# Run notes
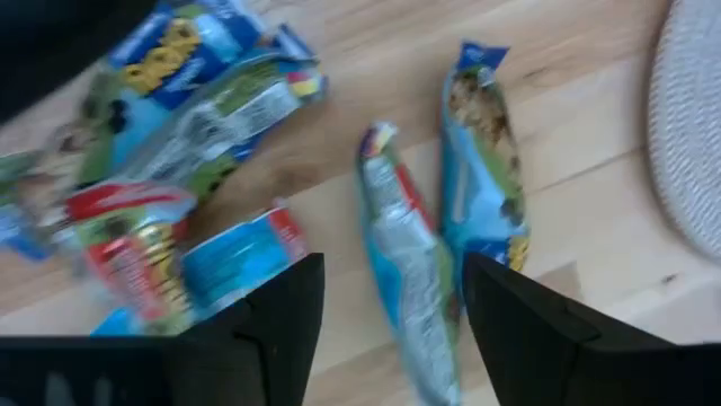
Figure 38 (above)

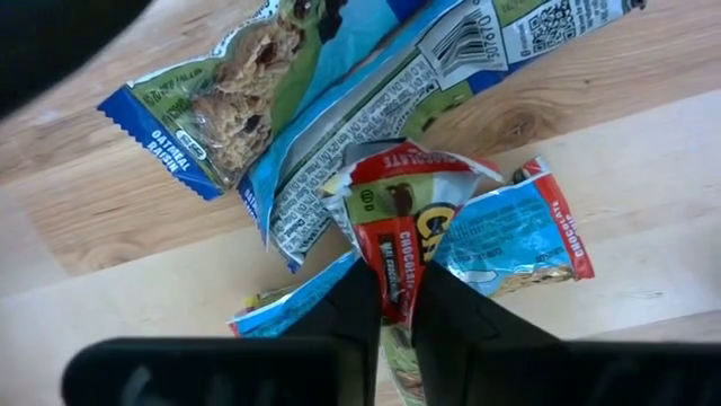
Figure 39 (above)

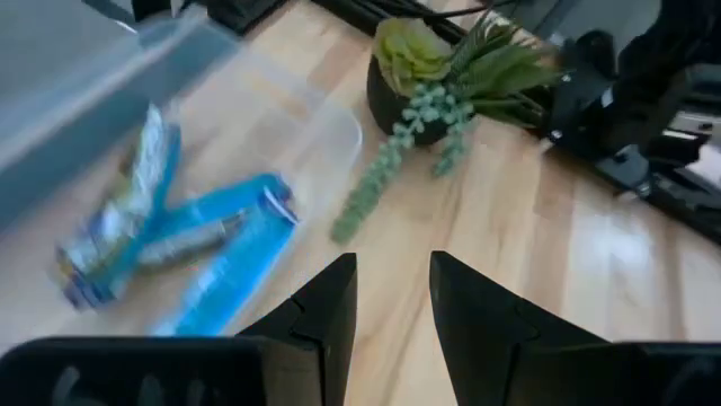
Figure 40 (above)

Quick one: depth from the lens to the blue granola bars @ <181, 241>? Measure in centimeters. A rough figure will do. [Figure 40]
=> 22 centimeters from the camera.
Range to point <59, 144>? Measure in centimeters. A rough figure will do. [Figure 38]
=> Point <59, 144> sits about 14 centimeters away.
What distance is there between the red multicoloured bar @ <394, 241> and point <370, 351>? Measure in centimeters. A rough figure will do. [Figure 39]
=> About 4 centimeters, straight-line.
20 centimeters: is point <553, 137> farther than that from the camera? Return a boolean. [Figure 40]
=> true
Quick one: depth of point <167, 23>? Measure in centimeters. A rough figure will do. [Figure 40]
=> It's 31 centimeters away.
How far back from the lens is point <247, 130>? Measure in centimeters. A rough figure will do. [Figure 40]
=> 29 centimeters from the camera.
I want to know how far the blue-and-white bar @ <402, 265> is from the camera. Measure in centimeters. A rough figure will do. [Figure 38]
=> 15 centimeters.
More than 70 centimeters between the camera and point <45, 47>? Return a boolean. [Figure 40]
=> false
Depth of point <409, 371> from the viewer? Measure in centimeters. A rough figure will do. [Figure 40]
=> Looks like 24 centimeters.
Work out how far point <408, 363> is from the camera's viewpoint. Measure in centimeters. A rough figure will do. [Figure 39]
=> That's 11 centimeters.
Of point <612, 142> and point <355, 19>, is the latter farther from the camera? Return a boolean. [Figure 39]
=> false
